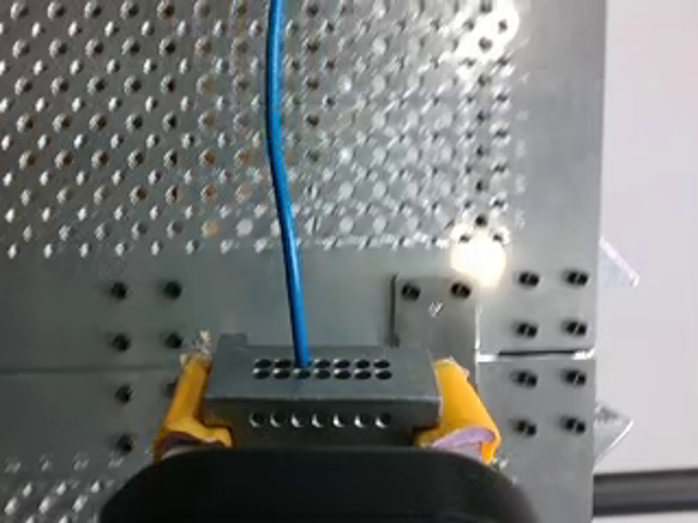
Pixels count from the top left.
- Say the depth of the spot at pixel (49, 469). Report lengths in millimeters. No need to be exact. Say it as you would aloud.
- three hundred seventy-six millimetres
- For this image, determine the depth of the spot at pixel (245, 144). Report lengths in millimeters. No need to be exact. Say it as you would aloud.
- three hundred seventy-six millimetres
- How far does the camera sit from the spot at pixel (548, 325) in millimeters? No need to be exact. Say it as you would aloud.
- four hundred three millimetres
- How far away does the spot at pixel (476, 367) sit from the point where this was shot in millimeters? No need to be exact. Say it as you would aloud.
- three hundred ninety-five millimetres
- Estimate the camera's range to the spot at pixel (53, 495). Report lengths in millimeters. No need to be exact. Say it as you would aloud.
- three hundred seventy-seven millimetres
